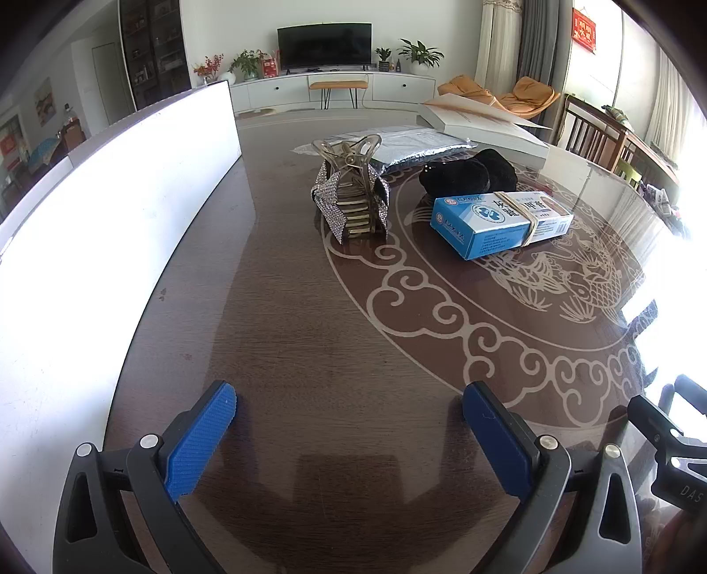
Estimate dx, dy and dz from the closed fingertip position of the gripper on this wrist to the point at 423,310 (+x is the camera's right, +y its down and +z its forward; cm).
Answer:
(4.1, -3.3, 1.2)

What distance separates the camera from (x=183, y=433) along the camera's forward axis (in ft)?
0.23

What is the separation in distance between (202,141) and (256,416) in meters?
0.23

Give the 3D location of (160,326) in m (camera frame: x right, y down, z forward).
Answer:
(-0.113, 0.012, 0.137)

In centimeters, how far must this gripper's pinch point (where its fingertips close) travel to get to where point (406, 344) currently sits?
3.4

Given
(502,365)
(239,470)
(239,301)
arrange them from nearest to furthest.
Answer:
(239,470)
(502,365)
(239,301)

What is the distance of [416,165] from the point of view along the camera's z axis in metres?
0.24

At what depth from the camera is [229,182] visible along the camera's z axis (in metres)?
0.24

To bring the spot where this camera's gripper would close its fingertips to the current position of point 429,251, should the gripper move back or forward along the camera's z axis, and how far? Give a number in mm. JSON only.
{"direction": "forward", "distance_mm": 39}

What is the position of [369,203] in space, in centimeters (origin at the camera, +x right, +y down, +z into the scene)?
(1.5, -6.6, 16.4)

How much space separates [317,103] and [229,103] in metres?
2.58

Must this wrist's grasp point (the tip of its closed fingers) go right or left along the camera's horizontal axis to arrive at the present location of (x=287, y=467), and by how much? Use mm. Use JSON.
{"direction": "left", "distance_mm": 24}

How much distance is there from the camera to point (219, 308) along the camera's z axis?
144 mm

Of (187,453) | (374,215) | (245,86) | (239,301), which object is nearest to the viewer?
(187,453)

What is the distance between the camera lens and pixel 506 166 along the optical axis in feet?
0.65

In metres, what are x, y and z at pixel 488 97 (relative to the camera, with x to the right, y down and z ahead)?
(0.935, -1.376, 1.210)

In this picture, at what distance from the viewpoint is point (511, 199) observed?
17.0 cm

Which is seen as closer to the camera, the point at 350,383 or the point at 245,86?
the point at 350,383

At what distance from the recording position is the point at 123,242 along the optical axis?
0.12 metres

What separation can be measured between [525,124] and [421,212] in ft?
1.35

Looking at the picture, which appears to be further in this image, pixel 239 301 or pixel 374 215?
pixel 374 215

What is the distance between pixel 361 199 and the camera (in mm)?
163

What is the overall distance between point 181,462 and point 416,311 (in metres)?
0.13

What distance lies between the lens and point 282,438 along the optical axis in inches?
4.12

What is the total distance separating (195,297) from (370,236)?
0.395 feet

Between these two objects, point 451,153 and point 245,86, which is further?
point 245,86

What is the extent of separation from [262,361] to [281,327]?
2.1 centimetres
